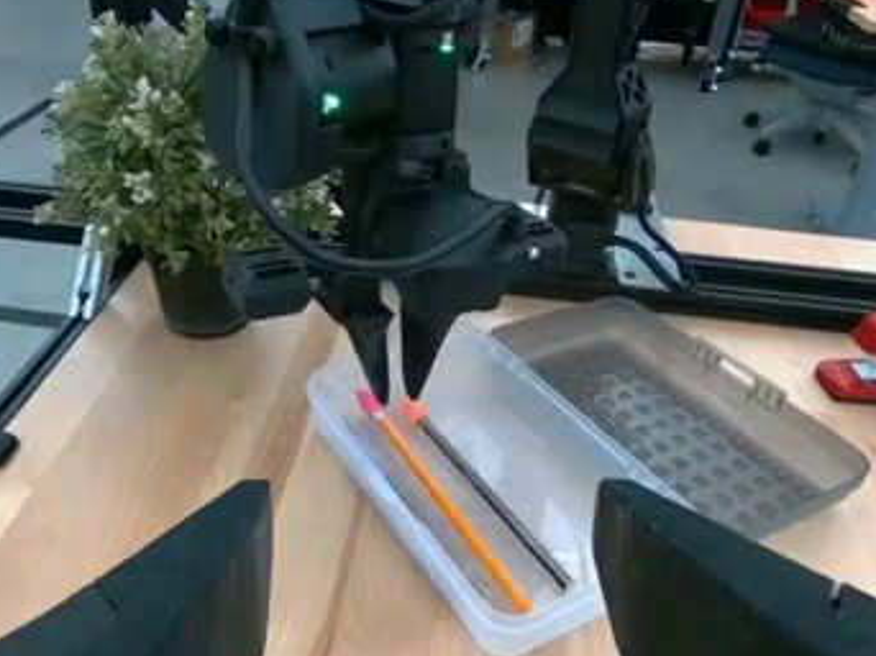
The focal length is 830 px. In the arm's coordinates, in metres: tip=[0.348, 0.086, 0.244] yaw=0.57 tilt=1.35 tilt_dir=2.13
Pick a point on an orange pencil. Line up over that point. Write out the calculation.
Orange pencil: at (380, 416)
Spot straight below the gripper: below the picture
Gap right in the picture ≈ 0.013 m
Gap up in the picture ≈ 0.336 m
Picture right, in the arm's axes = (cos(yaw), sin(yaw)) = (cos(0.57), sin(0.57)) = (0.842, 0.540)
Picture up, in the arm's axes = (-sin(yaw), cos(yaw)) = (-0.540, 0.842)
Move = gap right · picture right + gap up · picture up = 0.013 · (0.842, 0.540) + 0.336 · (-0.540, 0.842) = (-0.170, 0.290) m
Target = tip + move = (0.348, 0.086) + (-0.170, 0.290) = (0.178, 0.376) m
Length of the move = √((-0.170)² + 0.290²) = 0.336 m
Already lined up (within 0.02 m)? 0.336 ≥ 0.02, so no
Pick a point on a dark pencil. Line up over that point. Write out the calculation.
Dark pencil: at (549, 567)
Spot straight below the gripper: below the picture
Gap right in the picture ≈ 0.098 m
Gap up in the picture ≈ 0.223 m
Picture right, in the arm's axes = (cos(yaw), sin(yaw)) = (cos(0.57), sin(0.57)) = (0.842, 0.540)
Picture up, in the arm's axes = (-sin(yaw), cos(yaw)) = (-0.540, 0.842)
Move = gap right · picture right + gap up · picture up = 0.098 · (0.842, 0.540) + 0.223 · (-0.540, 0.842) = (-0.038, 0.241) m
Target = tip + move = (0.348, 0.086) + (-0.038, 0.241) = (0.310, 0.327) m
Length of the move = √((-0.038)² + 0.241²) = 0.244 m
Already lined up (within 0.02 m)? 0.244 ≥ 0.02, so no
